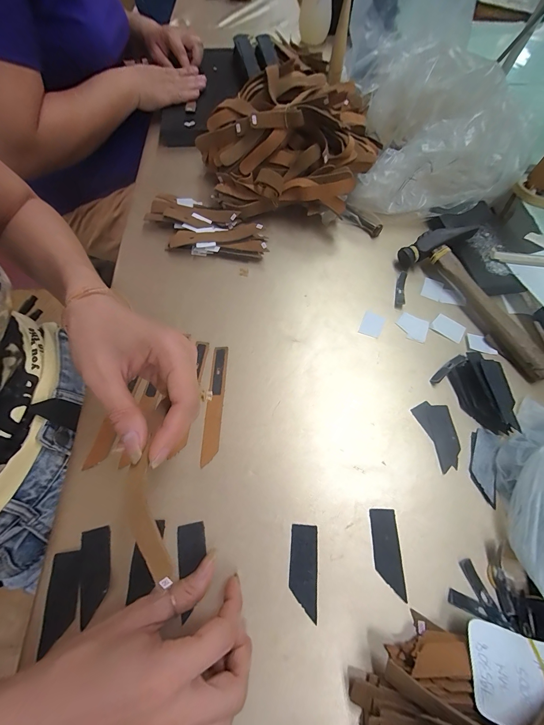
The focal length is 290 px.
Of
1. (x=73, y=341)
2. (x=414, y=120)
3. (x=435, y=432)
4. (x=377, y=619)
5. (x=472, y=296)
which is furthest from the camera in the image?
(x=414, y=120)

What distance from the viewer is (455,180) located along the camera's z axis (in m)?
0.38

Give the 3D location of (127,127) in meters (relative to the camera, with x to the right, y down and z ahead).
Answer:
(-0.249, -0.405, 0.493)

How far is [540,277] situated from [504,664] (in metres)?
0.38

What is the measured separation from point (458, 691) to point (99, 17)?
85.5 cm

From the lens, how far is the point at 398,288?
1.208 feet

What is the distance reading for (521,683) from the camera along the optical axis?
193 millimetres

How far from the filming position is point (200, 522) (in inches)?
9.98

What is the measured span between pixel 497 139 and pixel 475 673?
0.54 m

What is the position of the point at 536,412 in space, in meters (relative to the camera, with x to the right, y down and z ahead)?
(0.266, 0.050, 0.288)

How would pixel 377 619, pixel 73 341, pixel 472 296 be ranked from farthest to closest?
pixel 472 296
pixel 377 619
pixel 73 341

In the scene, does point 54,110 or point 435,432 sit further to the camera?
point 54,110

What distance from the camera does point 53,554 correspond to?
0.783 feet

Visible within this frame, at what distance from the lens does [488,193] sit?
0.38 meters

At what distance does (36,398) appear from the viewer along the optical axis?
301 mm

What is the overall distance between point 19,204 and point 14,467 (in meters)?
0.26

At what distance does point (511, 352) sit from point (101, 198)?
0.70m

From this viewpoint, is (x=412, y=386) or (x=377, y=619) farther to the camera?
(x=412, y=386)

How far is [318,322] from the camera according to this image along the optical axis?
0.35 m

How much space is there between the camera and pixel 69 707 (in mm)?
161

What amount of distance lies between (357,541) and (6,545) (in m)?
0.35

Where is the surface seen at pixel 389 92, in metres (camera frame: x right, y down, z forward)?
(0.167, -0.386, 0.409)

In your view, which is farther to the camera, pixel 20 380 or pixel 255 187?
pixel 255 187
